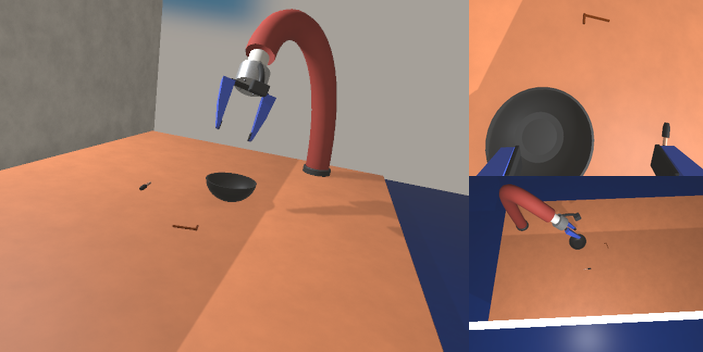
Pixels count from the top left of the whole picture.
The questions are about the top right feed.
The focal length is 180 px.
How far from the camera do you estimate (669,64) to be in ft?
1.103

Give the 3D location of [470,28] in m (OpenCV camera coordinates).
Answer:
(-0.159, -0.081, 0.223)

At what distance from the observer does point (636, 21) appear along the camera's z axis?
12.87 inches

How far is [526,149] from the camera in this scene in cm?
22.2

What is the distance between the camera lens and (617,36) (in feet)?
1.006

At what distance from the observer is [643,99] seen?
0.995 ft

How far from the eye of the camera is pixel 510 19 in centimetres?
24.5

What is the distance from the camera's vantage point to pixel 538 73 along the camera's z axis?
247 mm

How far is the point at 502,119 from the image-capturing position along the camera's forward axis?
198 mm

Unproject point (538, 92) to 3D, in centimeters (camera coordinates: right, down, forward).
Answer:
(-5.8, 0.5, 20.9)

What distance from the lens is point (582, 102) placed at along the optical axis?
0.264 metres
